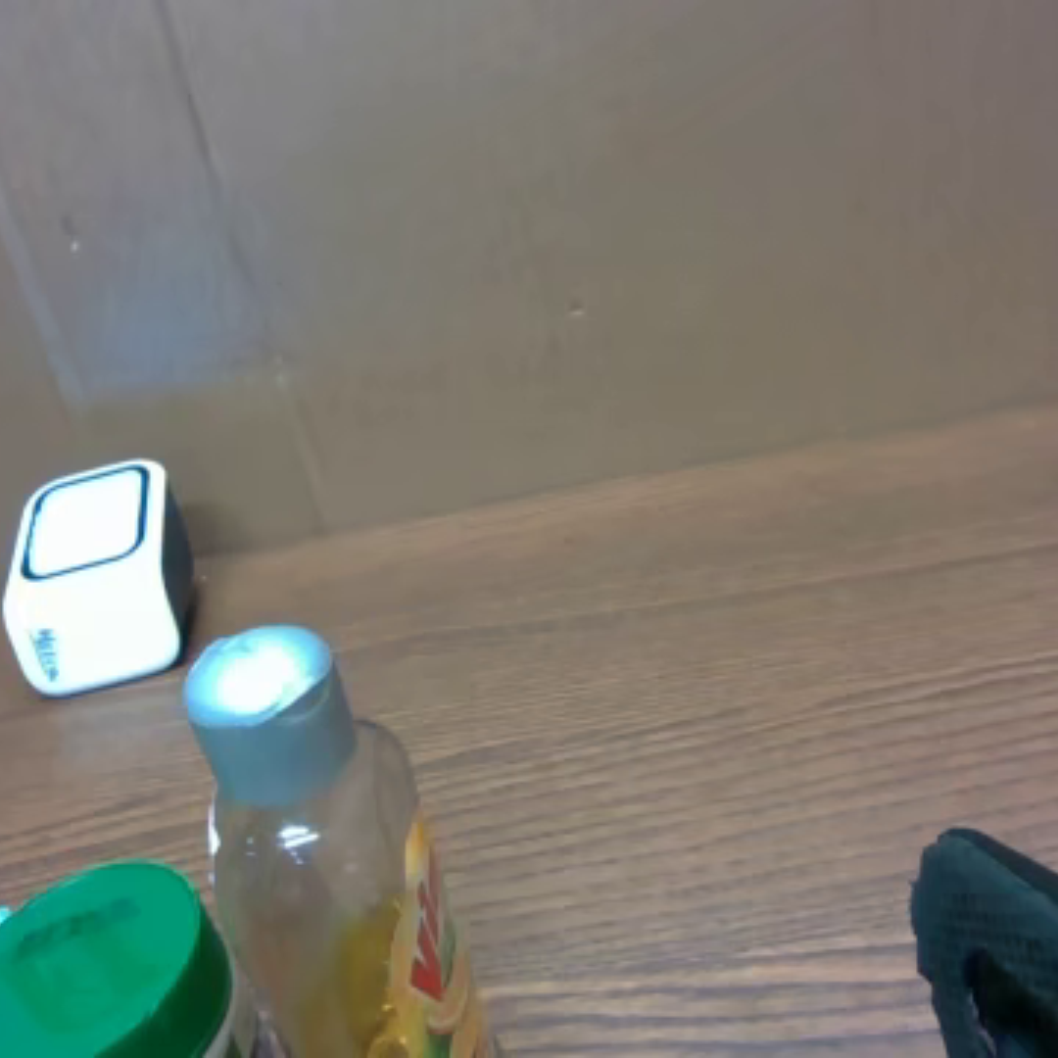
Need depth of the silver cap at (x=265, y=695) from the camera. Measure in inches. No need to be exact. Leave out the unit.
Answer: 7
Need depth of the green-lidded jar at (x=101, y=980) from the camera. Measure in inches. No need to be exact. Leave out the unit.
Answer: 9
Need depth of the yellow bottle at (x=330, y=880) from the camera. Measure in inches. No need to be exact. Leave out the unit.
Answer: 8
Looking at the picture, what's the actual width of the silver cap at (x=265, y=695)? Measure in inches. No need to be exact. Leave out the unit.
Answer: 1
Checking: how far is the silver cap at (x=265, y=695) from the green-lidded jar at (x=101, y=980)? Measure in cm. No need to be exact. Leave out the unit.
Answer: 11
